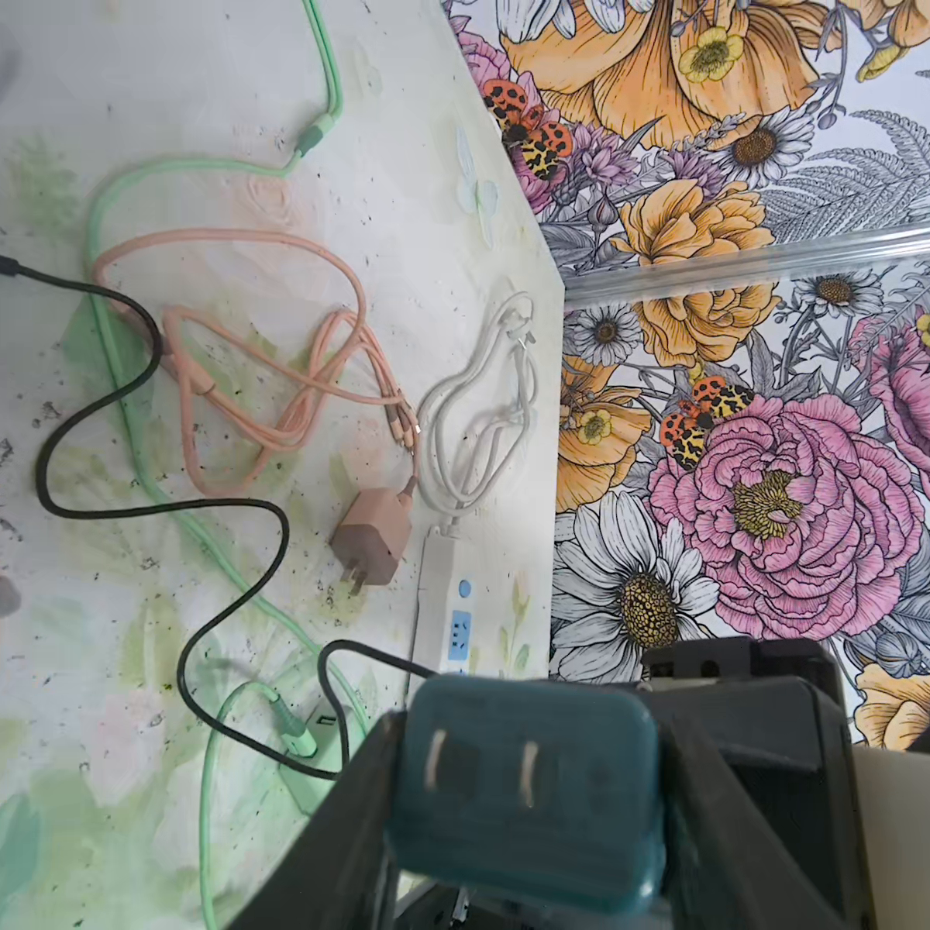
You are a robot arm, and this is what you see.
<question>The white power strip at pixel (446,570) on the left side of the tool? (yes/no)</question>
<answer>yes</answer>
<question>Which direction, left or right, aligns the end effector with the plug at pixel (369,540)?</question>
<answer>left</answer>
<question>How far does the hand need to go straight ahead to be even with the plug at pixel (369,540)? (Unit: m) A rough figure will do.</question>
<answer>approximately 0.20 metres</answer>
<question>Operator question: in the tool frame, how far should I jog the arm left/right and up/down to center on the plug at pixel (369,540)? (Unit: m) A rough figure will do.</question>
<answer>left by 0.10 metres, then down by 0.10 metres</answer>
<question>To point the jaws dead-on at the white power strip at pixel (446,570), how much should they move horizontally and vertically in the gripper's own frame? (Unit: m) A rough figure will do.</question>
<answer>left by 0.06 metres, then down by 0.18 metres</answer>
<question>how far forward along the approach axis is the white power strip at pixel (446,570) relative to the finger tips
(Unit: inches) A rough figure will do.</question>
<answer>approximately 11 inches</answer>
